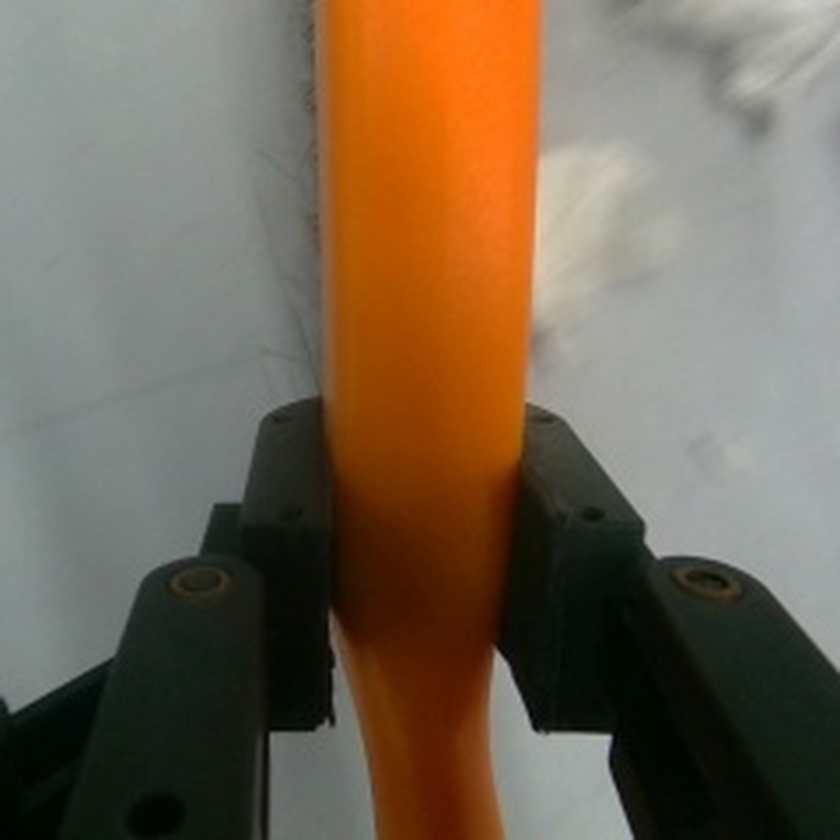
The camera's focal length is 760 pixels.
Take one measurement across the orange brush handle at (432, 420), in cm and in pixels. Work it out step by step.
True span ≈ 2.2 cm
Opposite edges: (327, 420), (519, 420)
Span in pixels = 519 - 327 = 192 px
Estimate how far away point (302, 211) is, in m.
0.15
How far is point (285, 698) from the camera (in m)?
0.08
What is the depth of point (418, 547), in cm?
8.6
